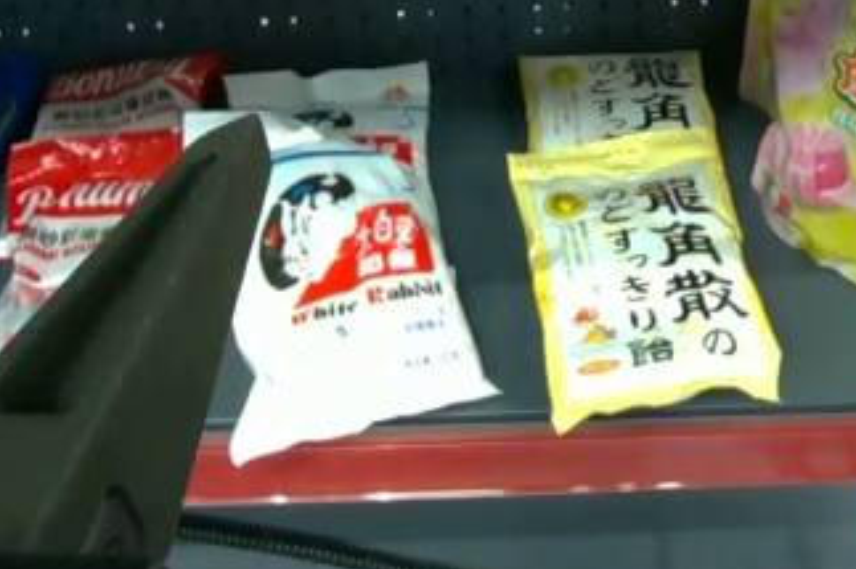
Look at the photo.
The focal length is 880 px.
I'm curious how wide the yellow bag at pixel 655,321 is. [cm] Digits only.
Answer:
10.4
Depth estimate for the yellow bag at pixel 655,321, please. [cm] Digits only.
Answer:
41.7
